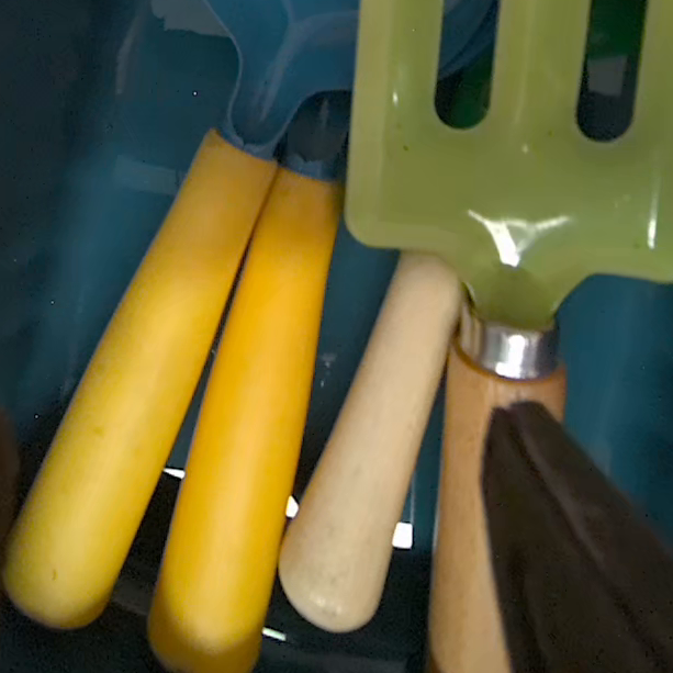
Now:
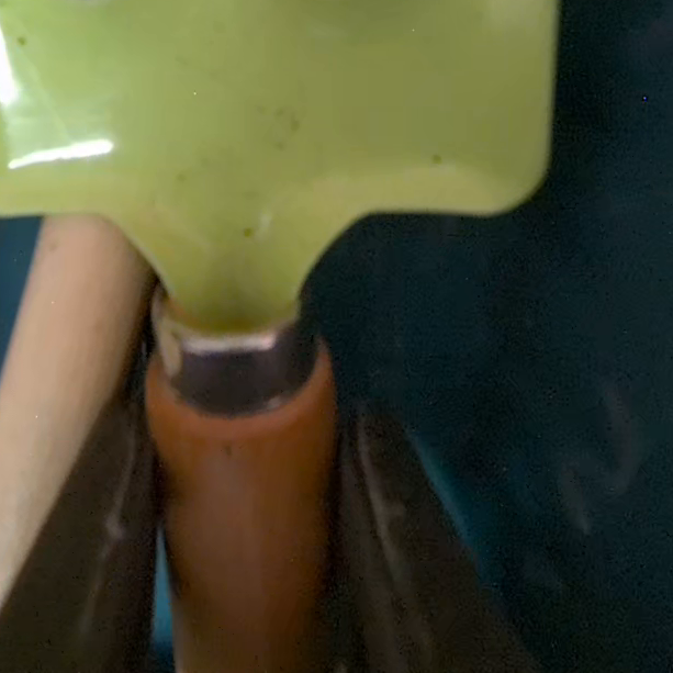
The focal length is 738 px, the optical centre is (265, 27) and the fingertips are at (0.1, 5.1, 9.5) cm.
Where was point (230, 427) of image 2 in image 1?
[507, 383]
